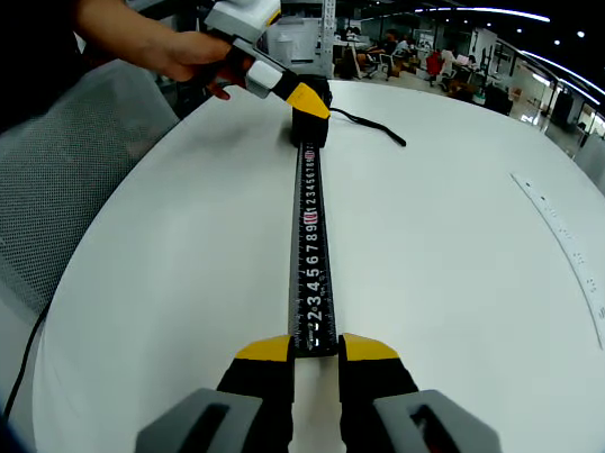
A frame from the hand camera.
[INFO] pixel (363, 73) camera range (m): 3.744
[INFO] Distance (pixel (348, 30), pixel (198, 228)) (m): 5.166
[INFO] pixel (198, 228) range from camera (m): 0.199
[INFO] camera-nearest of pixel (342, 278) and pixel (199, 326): pixel (199, 326)
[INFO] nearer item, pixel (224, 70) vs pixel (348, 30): pixel (224, 70)
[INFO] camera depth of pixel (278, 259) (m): 0.176
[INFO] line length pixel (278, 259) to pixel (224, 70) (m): 0.225
